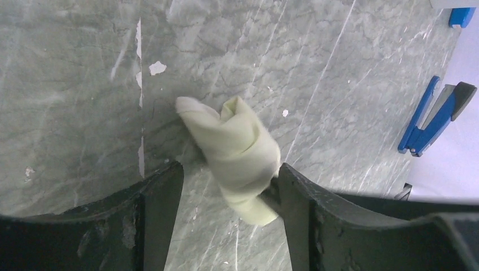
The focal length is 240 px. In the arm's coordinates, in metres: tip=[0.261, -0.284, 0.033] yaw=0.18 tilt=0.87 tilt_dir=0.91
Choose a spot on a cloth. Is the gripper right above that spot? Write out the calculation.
Cloth: at (238, 146)
Spot straight below the gripper: (228, 165)
Error right in the picture ≈ -0.001 m
Error up in the picture ≈ 0.015 m
Picture right, in the arm's axes = (cos(yaw), sin(yaw)) = (cos(0.18), sin(0.18)) = (0.984, 0.179)
Picture up, in the arm's axes = (-sin(yaw), cos(yaw)) = (-0.179, 0.984)
Move = error right × picture right + error up × picture up = -0.001 × (0.984, 0.179) + 0.015 × (-0.179, 0.984) = (-0.004, 0.015) m
New position = tip + move = (0.261, -0.284) + (-0.004, 0.015) = (0.257, -0.269) m
Distance to move = √((-0.004)² + 0.015²) = 0.016 m
Lined up (within 0.02 m)? 0.016 < 0.02, so yes
